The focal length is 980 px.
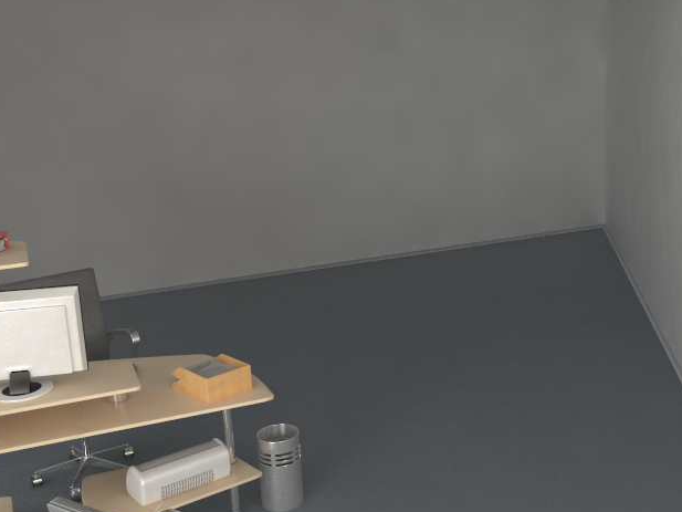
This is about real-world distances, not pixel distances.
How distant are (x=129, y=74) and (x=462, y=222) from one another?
11.3 ft

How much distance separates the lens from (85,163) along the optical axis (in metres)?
8.37

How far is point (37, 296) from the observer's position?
4.15m

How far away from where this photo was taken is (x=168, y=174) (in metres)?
8.61

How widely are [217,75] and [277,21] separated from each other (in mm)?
718

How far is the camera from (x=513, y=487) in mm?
4915

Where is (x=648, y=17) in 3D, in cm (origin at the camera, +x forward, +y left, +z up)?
(705, -228, 177)

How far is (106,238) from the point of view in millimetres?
8569

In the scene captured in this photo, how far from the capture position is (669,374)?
6.17 meters

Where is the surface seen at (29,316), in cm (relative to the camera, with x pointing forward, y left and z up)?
(414, 126, -25)

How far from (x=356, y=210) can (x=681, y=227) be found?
3787mm

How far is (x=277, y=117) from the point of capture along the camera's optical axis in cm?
880

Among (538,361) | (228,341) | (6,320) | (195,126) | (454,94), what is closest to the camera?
(6,320)

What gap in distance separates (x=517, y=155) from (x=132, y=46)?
3.83 meters

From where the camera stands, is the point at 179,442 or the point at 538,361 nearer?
the point at 179,442

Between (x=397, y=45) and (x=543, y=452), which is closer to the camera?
(x=543, y=452)

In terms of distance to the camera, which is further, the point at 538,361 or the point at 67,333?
the point at 538,361

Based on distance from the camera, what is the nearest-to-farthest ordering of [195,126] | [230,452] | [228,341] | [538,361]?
1. [230,452]
2. [538,361]
3. [228,341]
4. [195,126]

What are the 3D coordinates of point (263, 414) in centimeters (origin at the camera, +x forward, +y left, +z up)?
(604, 46, -96)

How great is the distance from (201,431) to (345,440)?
874 millimetres

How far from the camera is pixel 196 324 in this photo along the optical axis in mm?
7832

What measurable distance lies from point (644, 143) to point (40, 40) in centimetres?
487

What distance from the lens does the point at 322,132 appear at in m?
8.97
